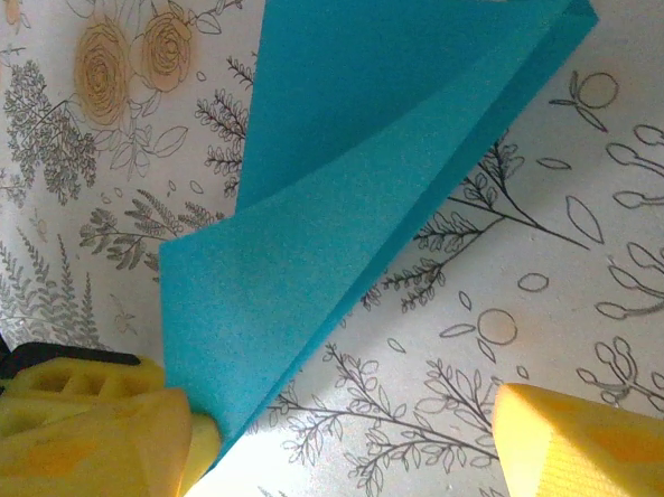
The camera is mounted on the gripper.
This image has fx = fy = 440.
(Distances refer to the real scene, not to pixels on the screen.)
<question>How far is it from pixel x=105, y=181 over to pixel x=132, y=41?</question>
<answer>about 2.3 inches</answer>
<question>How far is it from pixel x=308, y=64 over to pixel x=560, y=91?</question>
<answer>about 2.5 inches</answer>
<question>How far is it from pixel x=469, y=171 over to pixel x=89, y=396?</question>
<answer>about 5.1 inches</answer>
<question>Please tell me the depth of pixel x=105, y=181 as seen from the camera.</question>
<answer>about 7.2 inches</answer>
